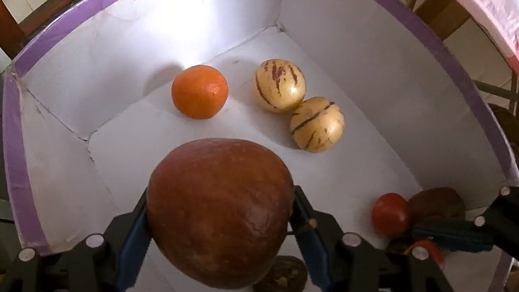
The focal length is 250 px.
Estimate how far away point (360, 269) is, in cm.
5.8
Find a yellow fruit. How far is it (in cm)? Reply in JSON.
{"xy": [317, 124], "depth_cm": 17.8}
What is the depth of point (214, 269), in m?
0.07
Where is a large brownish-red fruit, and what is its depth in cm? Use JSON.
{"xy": [220, 198], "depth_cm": 7.8}
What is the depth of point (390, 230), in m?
0.16
